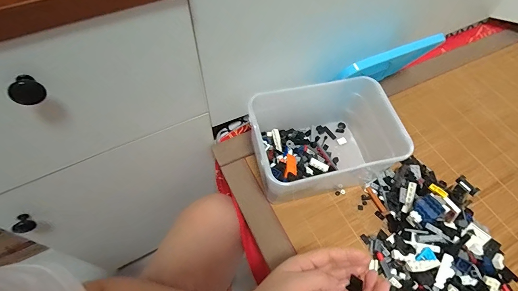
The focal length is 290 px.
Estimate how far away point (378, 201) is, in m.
0.470
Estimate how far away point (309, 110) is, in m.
0.402
